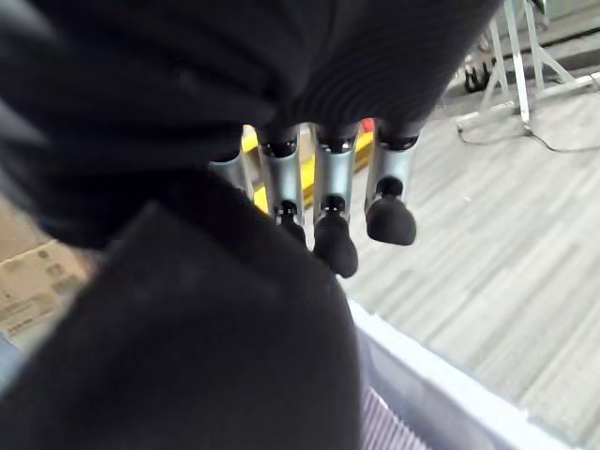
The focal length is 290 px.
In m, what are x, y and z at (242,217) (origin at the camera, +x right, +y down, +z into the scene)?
(-0.010, -0.005, 0.067)

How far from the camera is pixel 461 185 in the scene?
4.100 ft

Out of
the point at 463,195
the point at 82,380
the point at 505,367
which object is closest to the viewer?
the point at 82,380

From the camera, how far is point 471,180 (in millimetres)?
1246

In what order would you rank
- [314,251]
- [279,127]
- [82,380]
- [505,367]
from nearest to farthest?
[82,380], [279,127], [314,251], [505,367]

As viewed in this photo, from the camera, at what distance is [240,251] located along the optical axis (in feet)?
0.208

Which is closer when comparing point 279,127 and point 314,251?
point 279,127

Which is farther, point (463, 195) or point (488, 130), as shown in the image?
point (488, 130)

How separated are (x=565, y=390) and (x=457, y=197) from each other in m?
0.792

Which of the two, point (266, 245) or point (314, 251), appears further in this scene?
point (314, 251)

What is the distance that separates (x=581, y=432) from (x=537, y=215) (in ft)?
2.172

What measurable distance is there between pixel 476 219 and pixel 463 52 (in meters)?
1.176

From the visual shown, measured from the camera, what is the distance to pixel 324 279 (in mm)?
71

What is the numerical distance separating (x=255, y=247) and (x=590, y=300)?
37.78 inches

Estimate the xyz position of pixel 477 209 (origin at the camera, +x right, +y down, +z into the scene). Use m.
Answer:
(0.706, -0.111, 1.088)

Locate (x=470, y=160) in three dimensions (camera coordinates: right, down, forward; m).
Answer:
(0.851, -0.363, 1.365)

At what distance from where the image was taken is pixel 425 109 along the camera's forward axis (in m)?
0.078

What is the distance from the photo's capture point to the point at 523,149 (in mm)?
1245

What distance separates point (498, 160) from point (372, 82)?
1.524m

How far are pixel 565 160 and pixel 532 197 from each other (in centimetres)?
24.1

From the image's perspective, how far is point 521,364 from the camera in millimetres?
650

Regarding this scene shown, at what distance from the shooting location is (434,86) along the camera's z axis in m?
0.070

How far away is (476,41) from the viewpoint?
6.4 cm
